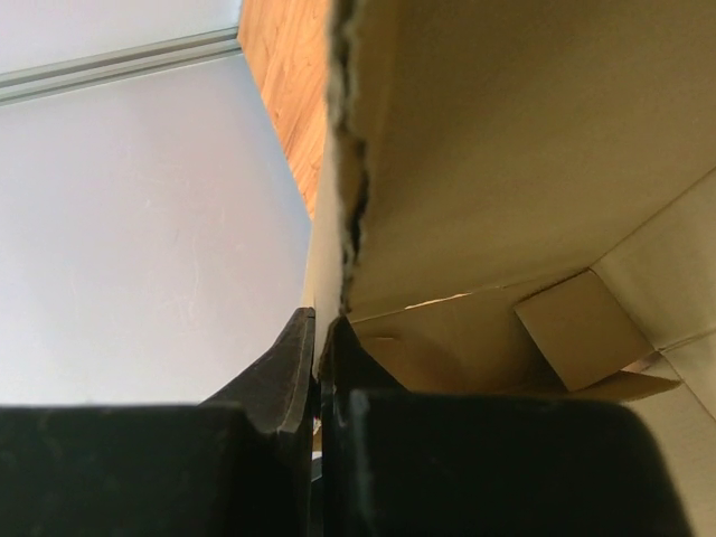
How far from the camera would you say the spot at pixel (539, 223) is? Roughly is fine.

20 centimetres

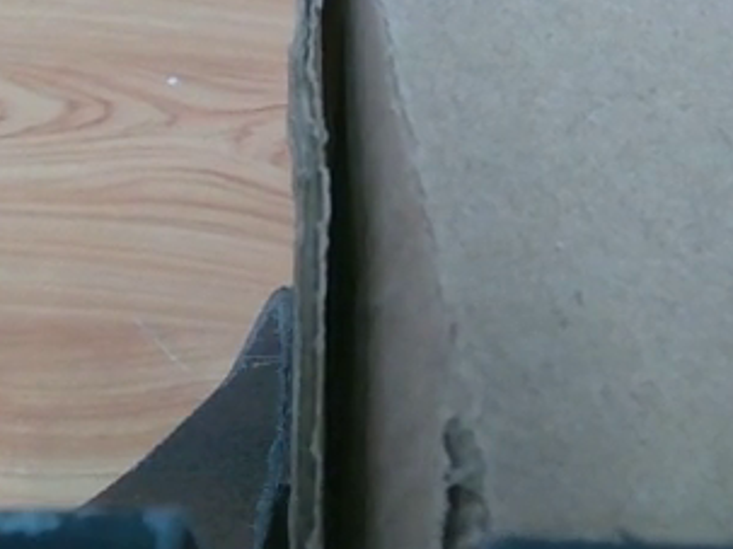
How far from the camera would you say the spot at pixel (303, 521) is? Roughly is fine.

8 centimetres

